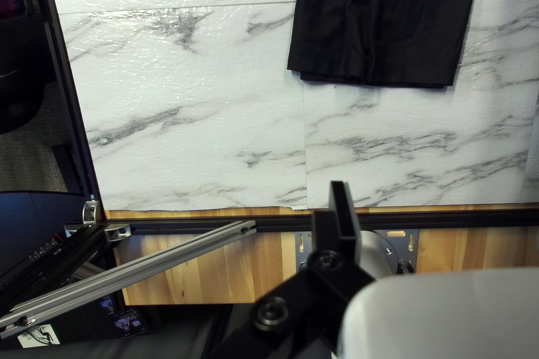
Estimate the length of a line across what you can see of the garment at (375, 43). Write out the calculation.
Physical size ≈ 20.8 cm
Endpoints: (291, 43), (462, 43)
Size in the image = 462 - 291 = 171 px
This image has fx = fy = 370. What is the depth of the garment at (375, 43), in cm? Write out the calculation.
Distance from the camera = focal length × physical size / size in the image = 370 × 20.8 / 171 = 45.0 cm
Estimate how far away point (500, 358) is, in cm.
6.2
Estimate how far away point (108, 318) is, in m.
0.990
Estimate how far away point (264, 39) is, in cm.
46.4
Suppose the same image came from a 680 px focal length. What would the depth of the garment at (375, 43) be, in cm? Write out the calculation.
Distance from the camera = focal length × physical size / size in the image = 680 × 20.8 / 171 = 82.7 cm
